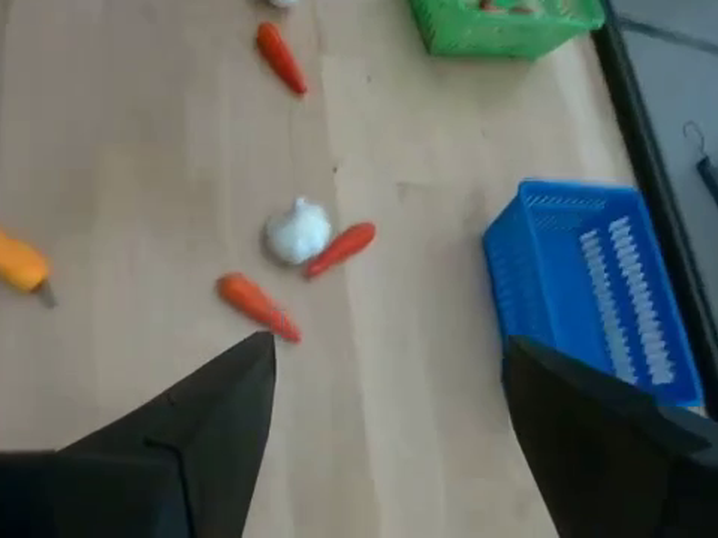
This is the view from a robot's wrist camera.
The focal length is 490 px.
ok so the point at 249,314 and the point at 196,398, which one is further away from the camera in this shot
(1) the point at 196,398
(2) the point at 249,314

(2) the point at 249,314

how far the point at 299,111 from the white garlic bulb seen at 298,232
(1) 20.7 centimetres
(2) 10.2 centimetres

(2) 10.2 centimetres

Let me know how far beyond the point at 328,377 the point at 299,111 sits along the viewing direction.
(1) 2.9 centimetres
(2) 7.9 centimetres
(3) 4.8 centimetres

(3) 4.8 centimetres

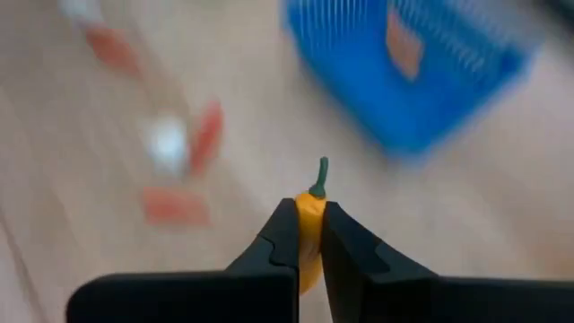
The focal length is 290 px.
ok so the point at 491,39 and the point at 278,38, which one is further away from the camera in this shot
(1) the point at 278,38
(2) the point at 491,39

(1) the point at 278,38

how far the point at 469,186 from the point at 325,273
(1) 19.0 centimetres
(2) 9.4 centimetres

(1) 19.0 centimetres

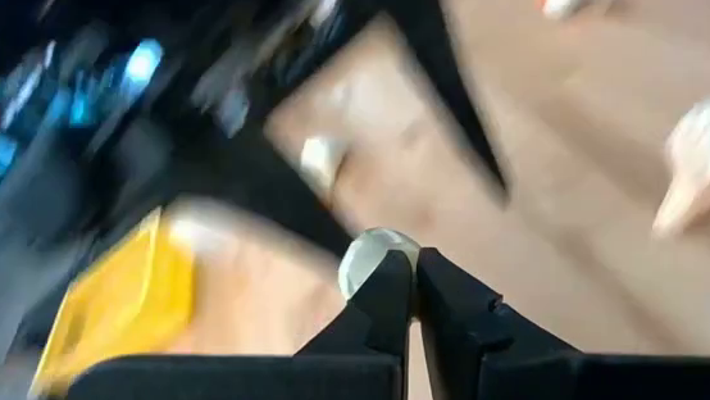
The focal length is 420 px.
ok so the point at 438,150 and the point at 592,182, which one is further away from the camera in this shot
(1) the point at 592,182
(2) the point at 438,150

(2) the point at 438,150

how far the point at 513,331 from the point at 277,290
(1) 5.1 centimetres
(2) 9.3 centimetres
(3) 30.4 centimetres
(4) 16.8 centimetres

(3) 30.4 centimetres

